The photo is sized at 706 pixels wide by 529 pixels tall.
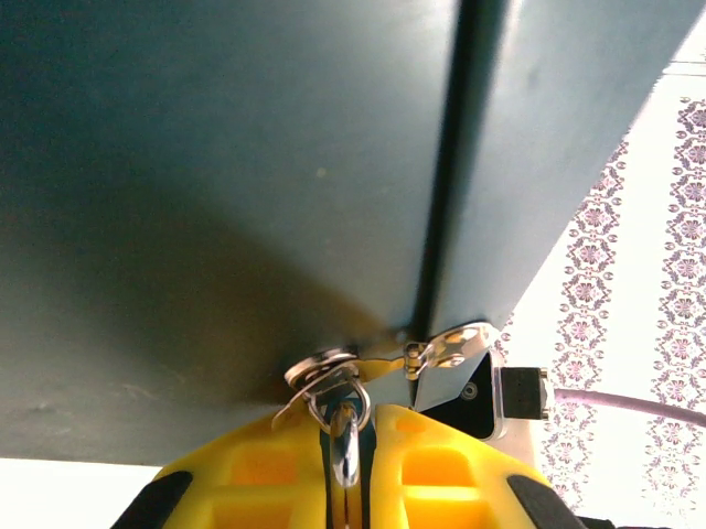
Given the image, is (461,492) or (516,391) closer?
(461,492)

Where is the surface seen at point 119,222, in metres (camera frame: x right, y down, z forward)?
(-0.025, -0.005, 0.047)

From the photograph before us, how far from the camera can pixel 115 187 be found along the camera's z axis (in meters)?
0.044

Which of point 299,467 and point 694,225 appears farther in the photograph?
point 694,225

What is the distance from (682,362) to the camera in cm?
61.8

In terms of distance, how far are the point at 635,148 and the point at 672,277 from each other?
0.209 meters

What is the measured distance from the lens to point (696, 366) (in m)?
0.613

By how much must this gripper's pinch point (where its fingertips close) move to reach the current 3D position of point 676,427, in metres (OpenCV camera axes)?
(0.467, 0.191, 0.513)

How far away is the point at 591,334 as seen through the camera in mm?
647

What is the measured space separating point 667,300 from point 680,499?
0.276 metres

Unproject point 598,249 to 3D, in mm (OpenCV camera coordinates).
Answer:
(390, -29, 665)

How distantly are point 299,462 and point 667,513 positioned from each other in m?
0.756

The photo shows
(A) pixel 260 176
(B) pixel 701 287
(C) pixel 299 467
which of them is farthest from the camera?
(B) pixel 701 287

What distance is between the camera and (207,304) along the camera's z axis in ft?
0.207

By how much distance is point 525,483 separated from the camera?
6.1 centimetres

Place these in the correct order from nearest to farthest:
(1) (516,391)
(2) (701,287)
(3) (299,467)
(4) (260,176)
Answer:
(4) (260,176)
(3) (299,467)
(1) (516,391)
(2) (701,287)

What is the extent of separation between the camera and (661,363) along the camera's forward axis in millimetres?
623

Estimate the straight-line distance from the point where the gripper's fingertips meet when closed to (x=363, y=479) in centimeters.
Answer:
3.2

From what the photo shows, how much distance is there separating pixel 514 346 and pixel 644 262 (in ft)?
0.761

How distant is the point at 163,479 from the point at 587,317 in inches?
27.93

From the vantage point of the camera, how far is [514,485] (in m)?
0.061

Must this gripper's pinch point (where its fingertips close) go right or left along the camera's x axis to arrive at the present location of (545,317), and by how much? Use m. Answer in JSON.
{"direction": "right", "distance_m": 0.306}

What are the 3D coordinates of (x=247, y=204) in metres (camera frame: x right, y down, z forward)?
(-0.011, -0.007, 0.049)

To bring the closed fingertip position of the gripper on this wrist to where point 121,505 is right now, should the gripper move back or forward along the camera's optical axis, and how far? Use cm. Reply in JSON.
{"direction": "forward", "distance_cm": 9.2}

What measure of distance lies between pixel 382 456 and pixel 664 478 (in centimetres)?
73.8

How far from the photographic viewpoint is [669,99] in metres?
0.680
